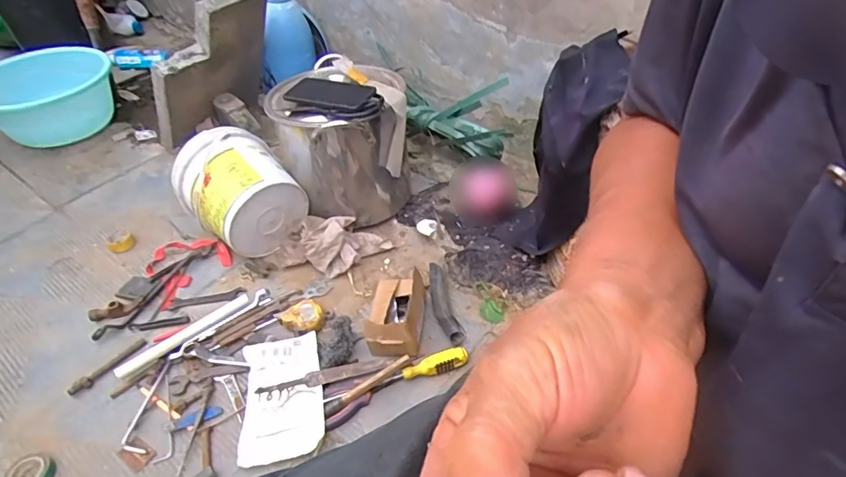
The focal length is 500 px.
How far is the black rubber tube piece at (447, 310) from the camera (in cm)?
90.0
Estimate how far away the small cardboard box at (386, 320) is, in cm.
83.4
